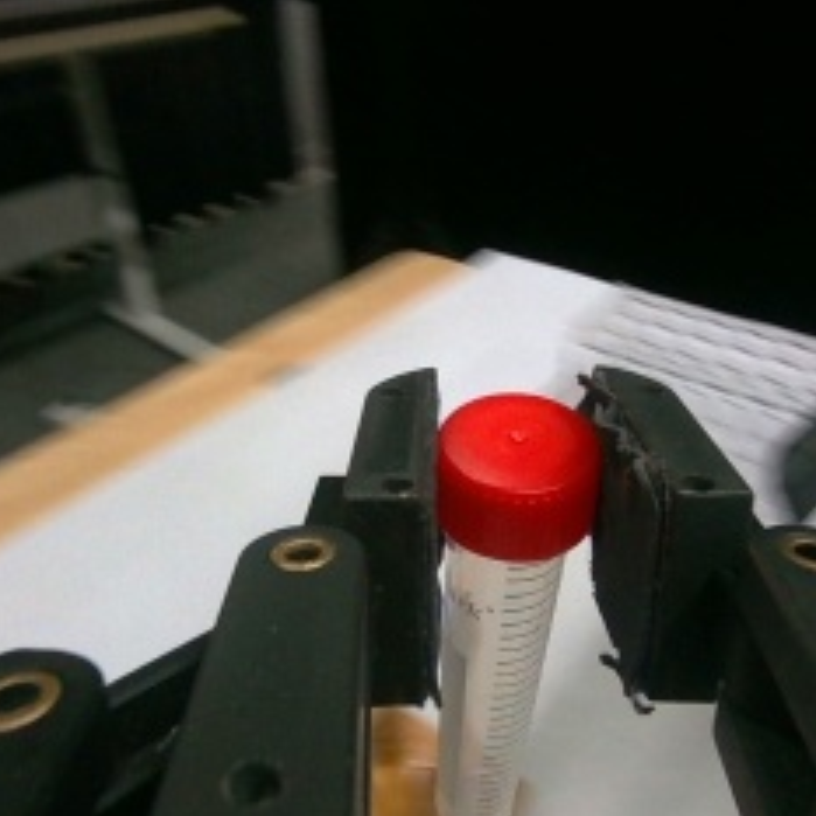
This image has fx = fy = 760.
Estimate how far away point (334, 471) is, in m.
0.460
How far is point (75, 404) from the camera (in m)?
1.639
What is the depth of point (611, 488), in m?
0.090
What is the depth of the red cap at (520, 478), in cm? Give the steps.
Real span ≈ 2.2 cm
Edge pixels: (520, 393), (520, 558)
Span in the image = 558 - 393 = 165 px
Depth = focal length · real span / span in the image = 760 · 2.2 / 165 = 10.1 cm
